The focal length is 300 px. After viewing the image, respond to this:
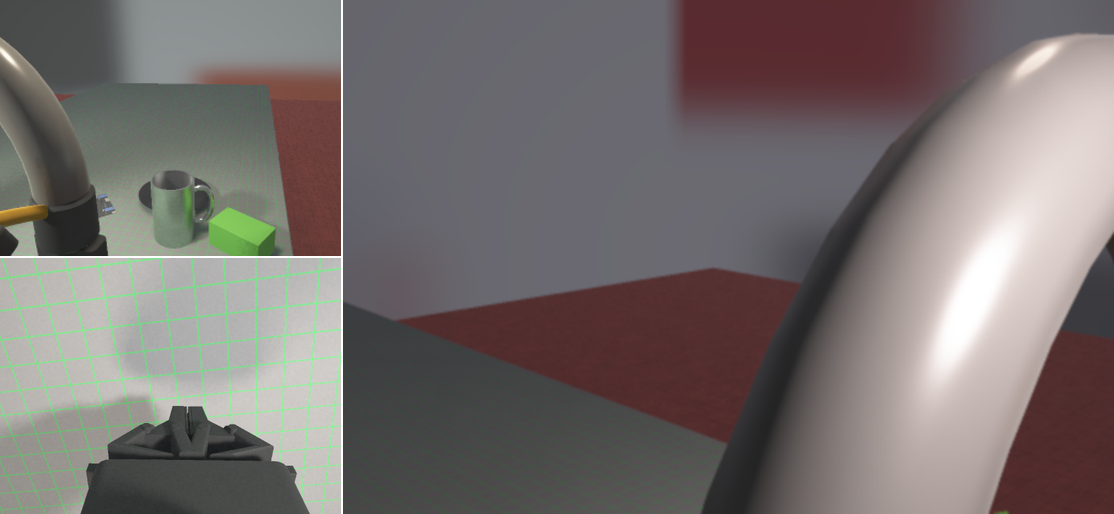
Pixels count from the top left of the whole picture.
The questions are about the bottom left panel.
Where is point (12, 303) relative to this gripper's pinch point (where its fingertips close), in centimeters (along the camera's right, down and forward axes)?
(-11.6, -7.8, 2.6)

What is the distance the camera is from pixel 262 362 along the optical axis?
0.720ft

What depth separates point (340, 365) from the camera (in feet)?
0.72

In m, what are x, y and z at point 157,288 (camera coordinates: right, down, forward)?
(-0.008, -0.064, 0.200)

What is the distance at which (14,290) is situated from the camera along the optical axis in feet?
0.66

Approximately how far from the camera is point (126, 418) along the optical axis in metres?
0.24

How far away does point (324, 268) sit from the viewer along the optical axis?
19.2 centimetres

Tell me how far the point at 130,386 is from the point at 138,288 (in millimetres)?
72

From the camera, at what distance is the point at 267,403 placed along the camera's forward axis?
234mm

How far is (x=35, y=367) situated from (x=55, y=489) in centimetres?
12.0

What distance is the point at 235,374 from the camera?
224 mm

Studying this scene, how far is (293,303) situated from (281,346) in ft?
0.10

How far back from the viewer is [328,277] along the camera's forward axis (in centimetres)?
19.4

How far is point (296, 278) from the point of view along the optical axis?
195 mm

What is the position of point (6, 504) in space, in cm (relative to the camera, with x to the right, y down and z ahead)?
(-15.5, 11.1, 28.6)

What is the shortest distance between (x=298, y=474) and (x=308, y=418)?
56 mm

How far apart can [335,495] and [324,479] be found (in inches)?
0.93

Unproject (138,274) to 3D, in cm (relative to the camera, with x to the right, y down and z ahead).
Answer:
(-2.1, -7.2, 19.6)
